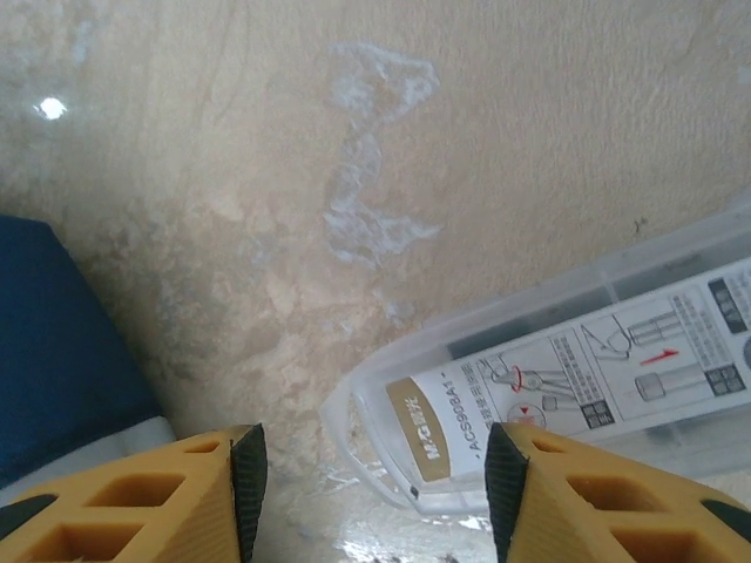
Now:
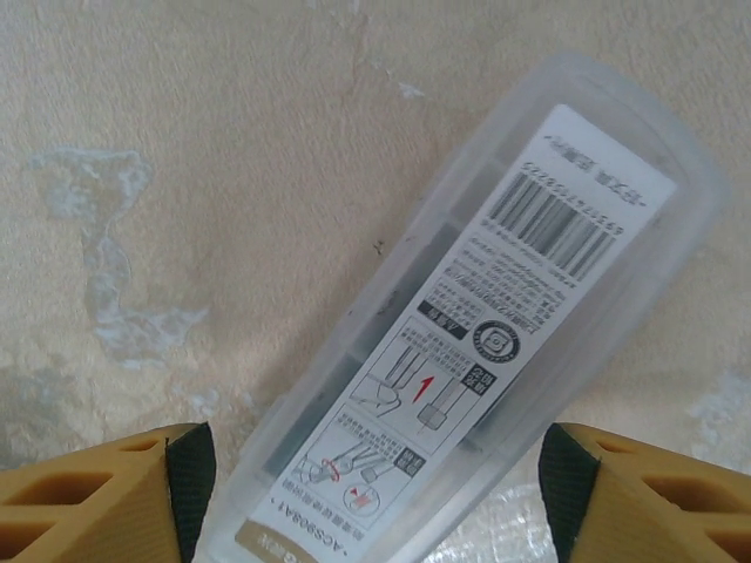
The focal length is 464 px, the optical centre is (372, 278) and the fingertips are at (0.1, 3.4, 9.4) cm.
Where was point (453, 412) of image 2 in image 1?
[676, 395]
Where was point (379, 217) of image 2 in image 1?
[653, 195]
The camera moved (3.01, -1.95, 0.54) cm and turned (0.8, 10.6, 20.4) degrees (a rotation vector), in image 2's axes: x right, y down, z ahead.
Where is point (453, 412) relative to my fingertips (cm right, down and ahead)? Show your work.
Same point in image 1: (676, 395)
Lens distortion: small
Corrected for the turn = (676, 395) rotated by (-0.8, -10.6, -20.4) degrees = (587, 302)
Parallax in x = 587 - 453 = 134 px
Pixels from centre = 587 - 372 = 215 px
Depth = (focal length × move right - pixels from centre × move ahead) / parallax = (464 × 3.01 - 215 × 0.54) / 134 = (1396.64 - 116.1) / 134 = 1280.54 / 134 = 9.6 cm
Right of the camera = (x - centre x) × depth / focal length = (453 - 372) × 9.6 / 464 = 1.7 cm
Down from the camera = (y - centre y) × depth / focal length = (412 - 278) × 9.6 / 464 = 2.8 cm
From the fingertips = (right, down, depth) - fingertips = (1.7, 2.8, 9.6) - (0.1, 3.4, 9.4) = (1.6, -0.6, 0.2) cm
Between the fingers? yes
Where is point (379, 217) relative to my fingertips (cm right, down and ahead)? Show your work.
Same point in image 1: (653, 195)
Lens distortion: small
Corrected for the turn = (653, 195) rotated by (-0.8, -10.6, -20.4) degrees = (507, 137)
Parallax in x = 507 - 379 = 128 px
Pixels from centre = 507 - 372 = 135 px
Depth = (focal length × move right - pixels from centre × move ahead) / parallax = (464 × 3.01 - 135 × 0.54) / 128 = (1396.64 - 72.9) / 128 = 1323.74 / 128 = 10.3 cm
Right of the camera = (x - centre x) × depth / focal length = (379 - 372) × 10.3 / 464 = 0.2 cm
Down from the camera = (y - centre y) × depth / focal length = (217 - 278) × 10.3 / 464 = -1.4 cm
From the fingertips = (right, down, depth) - fingertips = (0.2, -1.4, 10.3) - (0.1, 3.4, 9.4) = (0.1, -4.8, 0.9) cm
Between the fingers? no
